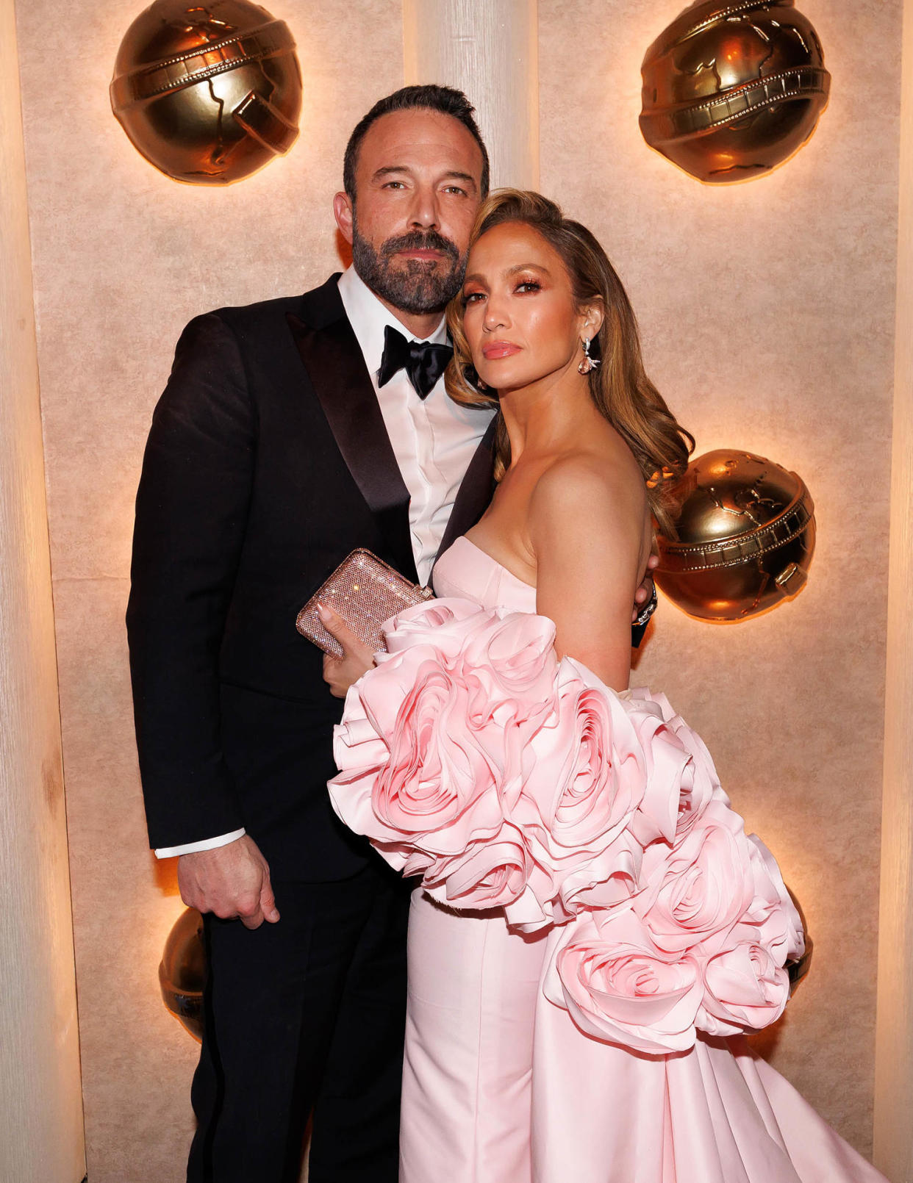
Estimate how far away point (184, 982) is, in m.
2.502
